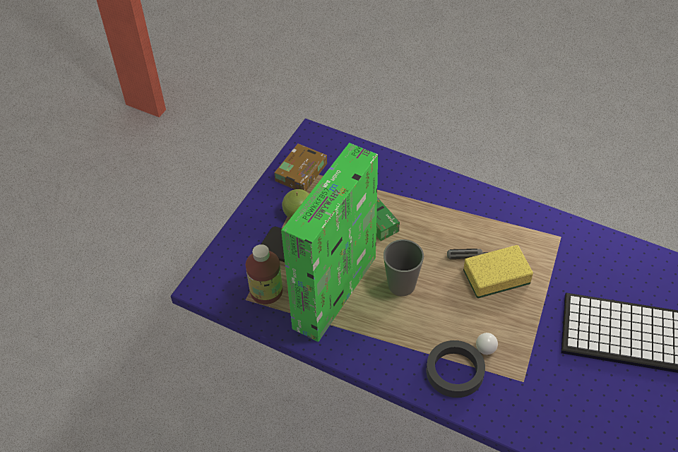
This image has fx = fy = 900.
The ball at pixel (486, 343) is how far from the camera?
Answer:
1.62 metres
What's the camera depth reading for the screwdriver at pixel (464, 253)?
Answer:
1.77 metres
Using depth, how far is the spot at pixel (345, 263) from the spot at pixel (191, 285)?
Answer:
0.33 metres
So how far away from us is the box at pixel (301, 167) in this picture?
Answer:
1.91 metres
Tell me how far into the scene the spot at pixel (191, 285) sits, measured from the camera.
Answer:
1.76 metres
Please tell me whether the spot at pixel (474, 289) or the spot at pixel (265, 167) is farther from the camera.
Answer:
the spot at pixel (265, 167)
